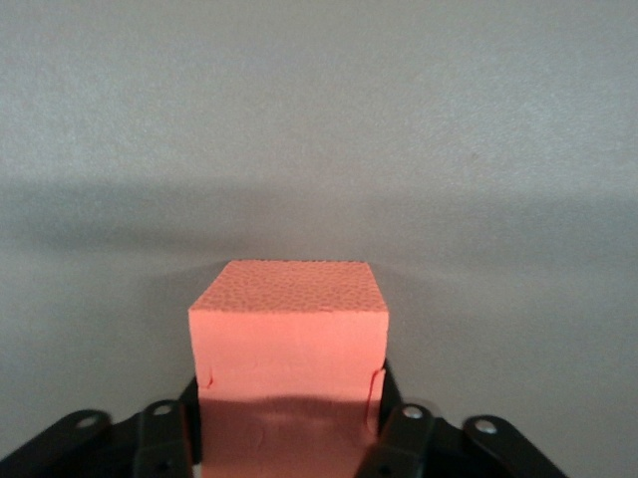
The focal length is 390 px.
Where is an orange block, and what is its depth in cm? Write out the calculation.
Location: (289, 334)
Endpoints: (195, 369), (382, 369)
Span in the image = 382 − 195 = 187 px
Physical span ≈ 5.7 cm
Distance from the camera = focal length × physical span ÷ span in the image = 390 × 5.7 ÷ 187 = 11.9 cm
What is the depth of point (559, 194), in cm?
15.8
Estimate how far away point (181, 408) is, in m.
0.115
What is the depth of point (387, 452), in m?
0.089
